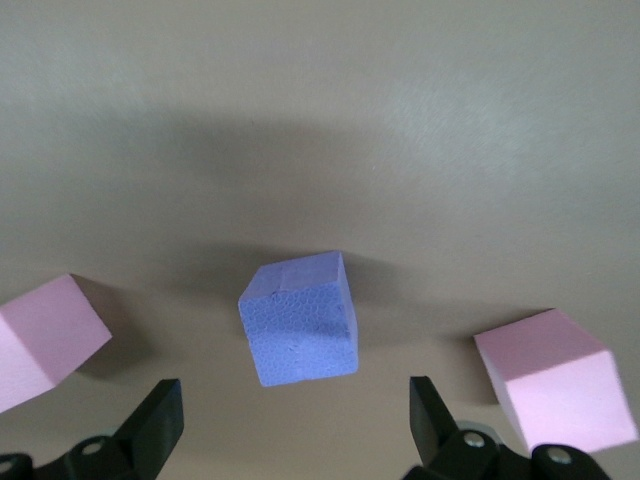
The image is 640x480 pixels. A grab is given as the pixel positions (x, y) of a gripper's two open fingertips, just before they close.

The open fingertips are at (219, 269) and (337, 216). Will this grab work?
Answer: No

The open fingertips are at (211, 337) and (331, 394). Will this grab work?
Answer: No

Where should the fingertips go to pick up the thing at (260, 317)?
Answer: [[246, 272], [368, 338]]

